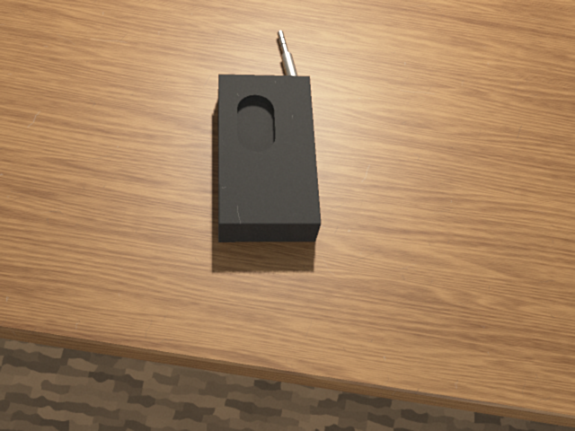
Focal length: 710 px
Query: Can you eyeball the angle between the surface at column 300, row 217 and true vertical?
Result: 90°
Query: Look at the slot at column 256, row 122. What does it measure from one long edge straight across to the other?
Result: 0.03 m
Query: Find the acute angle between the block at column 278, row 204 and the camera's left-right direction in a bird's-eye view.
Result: 87°
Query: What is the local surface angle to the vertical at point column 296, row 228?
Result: 0°
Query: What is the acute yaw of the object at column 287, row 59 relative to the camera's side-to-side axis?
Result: 77°
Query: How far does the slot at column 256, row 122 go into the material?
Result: 0.01 m
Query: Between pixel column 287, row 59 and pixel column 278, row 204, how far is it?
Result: 0.17 m
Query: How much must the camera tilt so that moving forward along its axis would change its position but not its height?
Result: 62°
